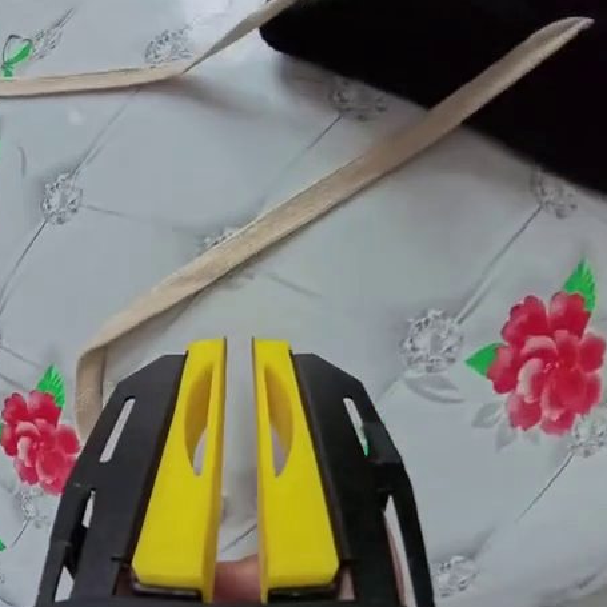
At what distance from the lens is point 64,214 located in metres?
0.21

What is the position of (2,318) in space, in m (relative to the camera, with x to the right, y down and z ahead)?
(-0.216, 0.005, 0.213)

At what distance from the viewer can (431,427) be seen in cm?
20.2

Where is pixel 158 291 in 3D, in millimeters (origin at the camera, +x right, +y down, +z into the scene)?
(-83, -8, 204)

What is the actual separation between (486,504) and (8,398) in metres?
0.34

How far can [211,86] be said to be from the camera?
209 millimetres

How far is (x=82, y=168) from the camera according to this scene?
212mm

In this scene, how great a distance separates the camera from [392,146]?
20.3 cm

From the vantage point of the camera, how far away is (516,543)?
0.641ft

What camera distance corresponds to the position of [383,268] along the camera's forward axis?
20.5 cm

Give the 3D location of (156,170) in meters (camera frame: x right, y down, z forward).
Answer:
(-0.085, -0.083, 0.209)

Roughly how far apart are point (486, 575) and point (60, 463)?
30.6cm

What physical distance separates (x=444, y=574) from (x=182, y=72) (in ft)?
1.17

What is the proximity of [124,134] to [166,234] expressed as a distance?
0.08 meters

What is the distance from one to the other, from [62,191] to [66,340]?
10.2cm

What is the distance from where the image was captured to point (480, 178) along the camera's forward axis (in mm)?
202

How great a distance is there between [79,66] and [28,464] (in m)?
0.30

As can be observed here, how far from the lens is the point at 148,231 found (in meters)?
0.21
